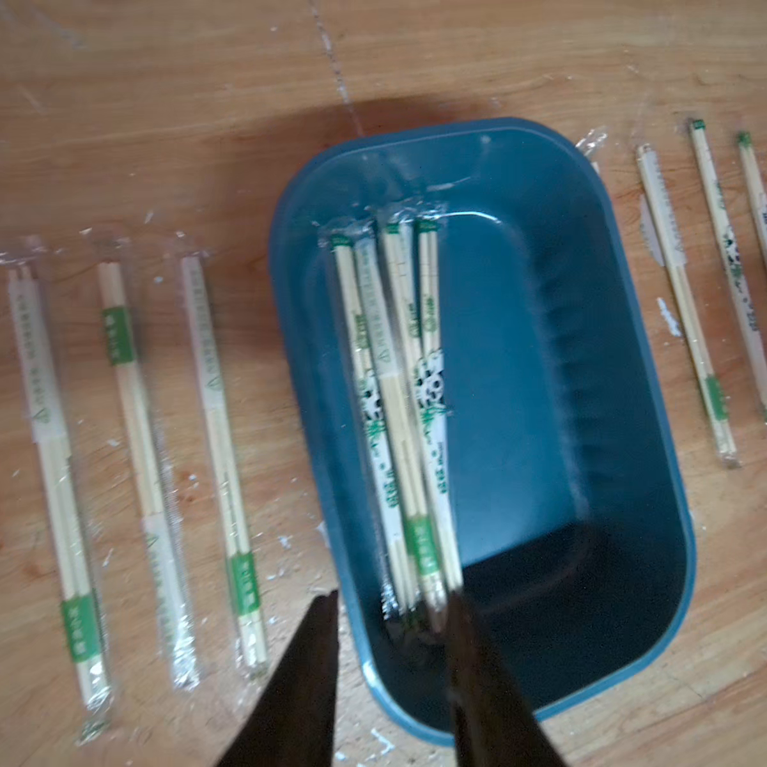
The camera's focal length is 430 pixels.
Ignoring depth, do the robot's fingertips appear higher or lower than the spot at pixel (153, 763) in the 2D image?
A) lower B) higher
B

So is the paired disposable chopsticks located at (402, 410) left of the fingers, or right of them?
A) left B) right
B

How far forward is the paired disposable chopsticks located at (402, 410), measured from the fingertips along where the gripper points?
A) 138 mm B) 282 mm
A

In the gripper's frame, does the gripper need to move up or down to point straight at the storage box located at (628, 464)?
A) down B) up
A

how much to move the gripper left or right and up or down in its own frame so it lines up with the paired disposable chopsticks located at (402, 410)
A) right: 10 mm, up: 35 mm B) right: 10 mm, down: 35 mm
B

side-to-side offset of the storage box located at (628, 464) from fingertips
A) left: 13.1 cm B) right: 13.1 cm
B

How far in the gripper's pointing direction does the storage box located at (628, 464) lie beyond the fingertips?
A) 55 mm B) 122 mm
B

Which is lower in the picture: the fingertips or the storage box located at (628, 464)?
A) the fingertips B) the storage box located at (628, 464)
A

